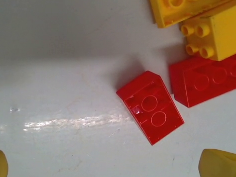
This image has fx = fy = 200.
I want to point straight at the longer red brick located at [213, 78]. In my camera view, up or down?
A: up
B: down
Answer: A: up
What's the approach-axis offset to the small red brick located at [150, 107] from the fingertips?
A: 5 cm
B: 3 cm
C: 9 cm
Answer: A: 5 cm
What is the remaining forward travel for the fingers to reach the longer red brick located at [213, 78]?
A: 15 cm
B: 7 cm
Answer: B: 7 cm
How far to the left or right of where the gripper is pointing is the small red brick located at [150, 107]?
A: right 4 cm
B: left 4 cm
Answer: A: right 4 cm
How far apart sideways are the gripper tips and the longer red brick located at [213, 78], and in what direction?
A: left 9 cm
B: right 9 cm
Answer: B: right 9 cm
